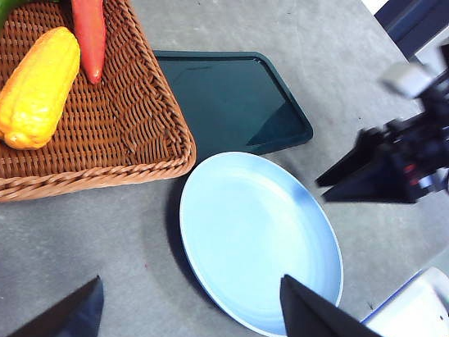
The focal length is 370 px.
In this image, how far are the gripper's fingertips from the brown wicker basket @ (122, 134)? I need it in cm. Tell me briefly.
27.3 cm away.
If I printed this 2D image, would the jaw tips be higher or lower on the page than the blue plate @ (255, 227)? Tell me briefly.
In the 2D image, the jaw tips appear lower than the blue plate @ (255, 227).
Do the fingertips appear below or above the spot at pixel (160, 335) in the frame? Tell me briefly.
The fingertips appear above the spot at pixel (160, 335) in the frame.
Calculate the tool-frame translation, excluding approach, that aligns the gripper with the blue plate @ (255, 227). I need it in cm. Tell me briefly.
Go 6.7 cm to the right and 10.3 cm down.
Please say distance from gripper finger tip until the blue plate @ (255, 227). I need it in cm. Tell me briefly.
29.4 cm, roughly.
